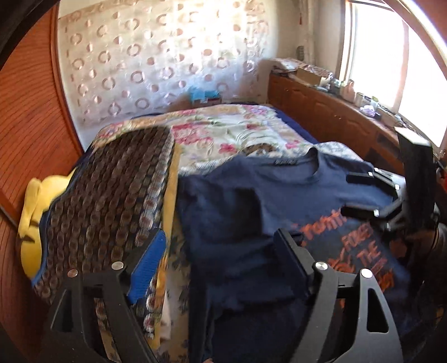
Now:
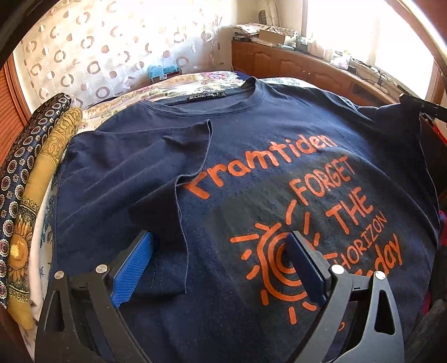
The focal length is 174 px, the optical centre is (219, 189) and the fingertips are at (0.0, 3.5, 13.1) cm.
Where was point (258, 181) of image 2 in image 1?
[327, 237]
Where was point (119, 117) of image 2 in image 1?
[225, 169]
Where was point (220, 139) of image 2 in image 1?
[305, 206]
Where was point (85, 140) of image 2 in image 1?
[200, 185]
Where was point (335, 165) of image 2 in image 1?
[364, 227]
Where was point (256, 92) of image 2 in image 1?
[320, 166]
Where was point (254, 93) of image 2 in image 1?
[319, 166]
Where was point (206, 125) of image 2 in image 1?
[293, 192]
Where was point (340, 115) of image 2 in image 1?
[374, 187]
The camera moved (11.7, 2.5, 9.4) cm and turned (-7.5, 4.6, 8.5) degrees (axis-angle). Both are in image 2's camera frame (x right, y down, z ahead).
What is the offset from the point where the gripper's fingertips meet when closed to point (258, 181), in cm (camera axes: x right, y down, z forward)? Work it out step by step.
Match in image 1: (327, 237)
Lens distortion: too large to triangulate
Estimated depth ~ 13.7 cm
Right of the camera = (x - centre x) * depth / focal length = (258 - 219) * 13.7 / 174 = 3.1 cm
Down from the camera = (y - centre y) * depth / focal length = (181 - 189) * 13.7 / 174 = -0.6 cm
From the fingertips = (right, down, depth) - fingertips = (3.1, -0.6, 13.7) - (0.0, 3.5, 13.1) = (3.1, -4.1, 0.6) cm
If I closed now, would that point be between the fingertips? no
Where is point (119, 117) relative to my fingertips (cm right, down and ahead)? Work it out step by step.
Match in image 1: (225, 169)
Lens distortion: too large to triangulate
Estimated depth ~ 19.9 cm
Right of the camera ~ -14.0 cm
Down from the camera ~ -10.2 cm
From the fingertips = (right, down, depth) - fingertips = (-14.0, -10.2, 19.9) - (0.0, 3.5, 13.1) = (-14.0, -13.7, 6.8) cm
If I closed now, would that point be between the fingertips? no
